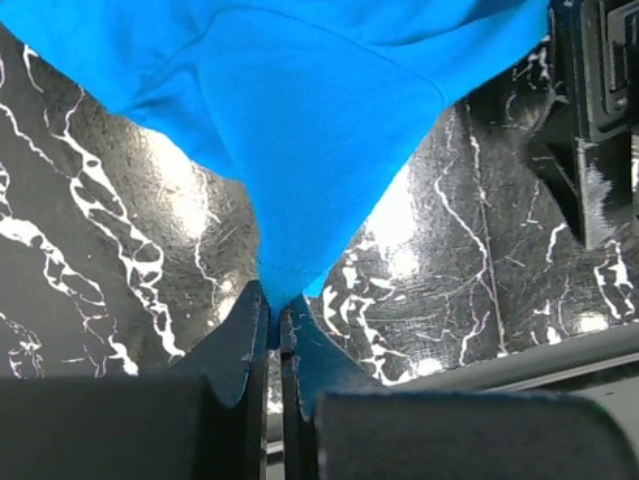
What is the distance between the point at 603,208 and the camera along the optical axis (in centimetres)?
20.1

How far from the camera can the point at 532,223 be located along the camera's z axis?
31.3 cm

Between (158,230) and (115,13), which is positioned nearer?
(115,13)

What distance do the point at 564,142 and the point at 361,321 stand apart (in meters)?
0.162

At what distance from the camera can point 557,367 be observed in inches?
14.04

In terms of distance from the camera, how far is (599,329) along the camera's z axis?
0.346 m

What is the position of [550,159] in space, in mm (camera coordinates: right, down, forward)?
(107, -37, 241)

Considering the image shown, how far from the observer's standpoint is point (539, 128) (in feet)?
0.779

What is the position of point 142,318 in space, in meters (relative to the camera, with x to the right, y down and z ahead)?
(-0.113, 0.050, 0.317)

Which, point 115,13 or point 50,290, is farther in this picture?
point 50,290

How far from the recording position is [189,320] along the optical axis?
1.049 ft

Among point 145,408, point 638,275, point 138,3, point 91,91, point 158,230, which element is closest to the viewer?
point 145,408

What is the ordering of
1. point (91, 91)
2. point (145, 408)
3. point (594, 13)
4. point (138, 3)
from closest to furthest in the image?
point (145, 408)
point (594, 13)
point (138, 3)
point (91, 91)

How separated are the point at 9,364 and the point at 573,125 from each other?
13.67 inches

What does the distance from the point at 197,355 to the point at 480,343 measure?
0.287 m

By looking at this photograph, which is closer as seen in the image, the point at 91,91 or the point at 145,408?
the point at 145,408

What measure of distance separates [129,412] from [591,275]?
1.130 ft

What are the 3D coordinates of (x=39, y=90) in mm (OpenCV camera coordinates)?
(-150, -80, 260)

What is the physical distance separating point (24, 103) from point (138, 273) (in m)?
0.115

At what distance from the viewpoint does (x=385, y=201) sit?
0.984ft

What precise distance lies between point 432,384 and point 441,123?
6.92 inches

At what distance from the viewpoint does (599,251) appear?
323 millimetres

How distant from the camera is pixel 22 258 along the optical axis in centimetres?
29.5
